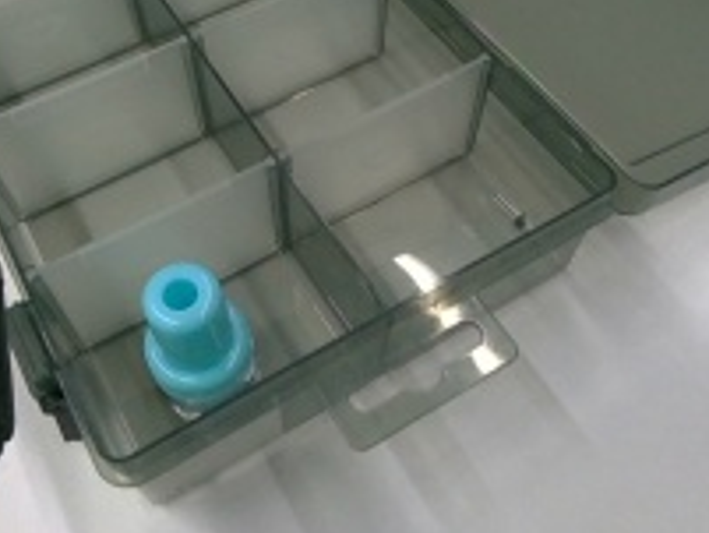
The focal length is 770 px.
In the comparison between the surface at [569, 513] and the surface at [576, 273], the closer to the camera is the surface at [569, 513].
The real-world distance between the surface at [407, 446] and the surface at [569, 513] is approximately 1.6 inches.
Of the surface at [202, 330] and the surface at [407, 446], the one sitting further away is the surface at [407, 446].
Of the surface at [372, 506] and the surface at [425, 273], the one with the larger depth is the surface at [425, 273].
